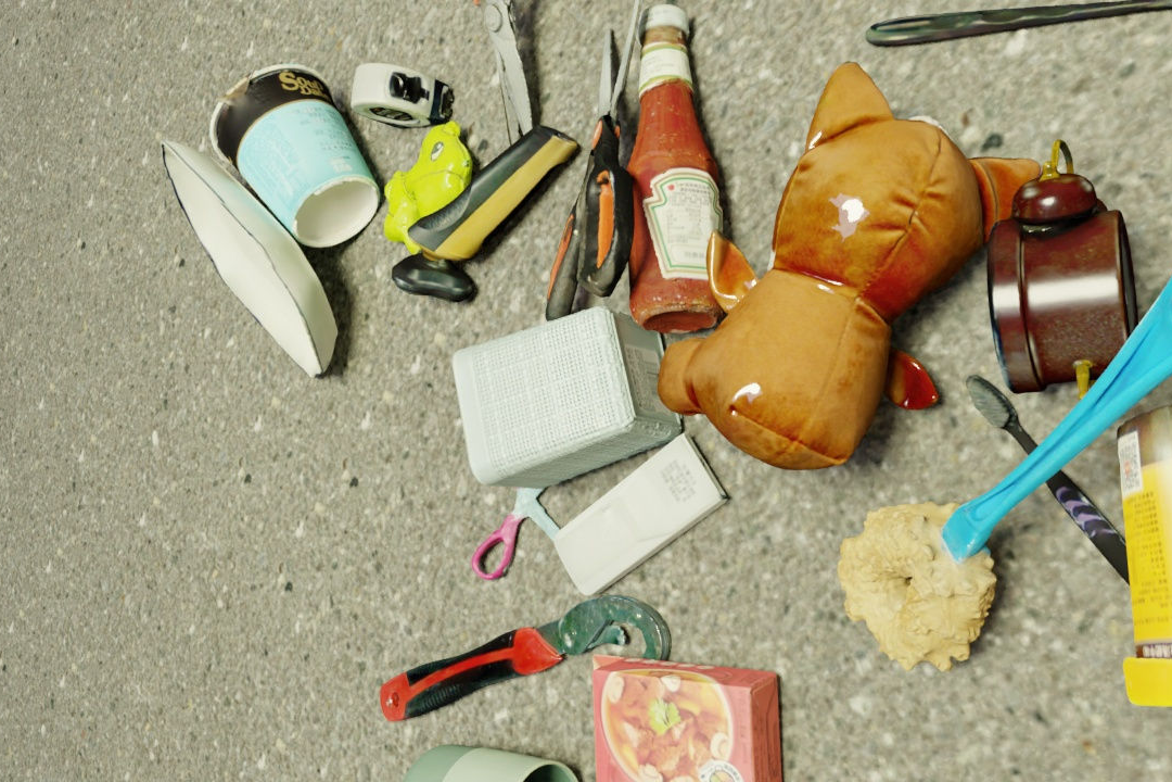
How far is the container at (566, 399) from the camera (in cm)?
62.6
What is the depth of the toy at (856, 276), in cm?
51.7
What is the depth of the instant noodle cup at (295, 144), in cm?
81.9
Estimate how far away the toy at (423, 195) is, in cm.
76.9
